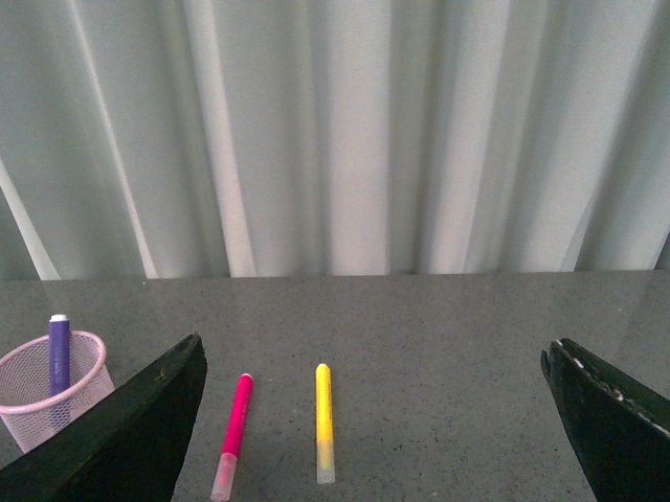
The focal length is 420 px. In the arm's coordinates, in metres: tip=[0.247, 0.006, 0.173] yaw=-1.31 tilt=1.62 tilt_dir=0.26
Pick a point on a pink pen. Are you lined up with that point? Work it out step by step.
Pink pen: pixel (231, 447)
Going straight down, the gripper lands: below the image
Offset right in the image ~ -0.109 m
Offset up in the image ~ 0.177 m
Image right, in the arm's axes = (cos(yaw), sin(yaw)) = (cos(-1.31), sin(-1.31)) = (0.258, -0.966)
Image up, in the arm's axes = (-sin(yaw), cos(yaw)) = (0.966, 0.258)
Move = offset right * image right + offset up * image up = -0.109 * (0.258, -0.966) + 0.177 * (0.966, 0.258) = (0.143, 0.151) m
Goal = tip + move = (0.247, 0.006) + (0.143, 0.151) = (0.390, 0.157) m
Distance to move = sqrt(0.143**2 + 0.151**2) = 0.208 m
Lined up (within 0.02 m)? 0.208 >= 0.02, so no
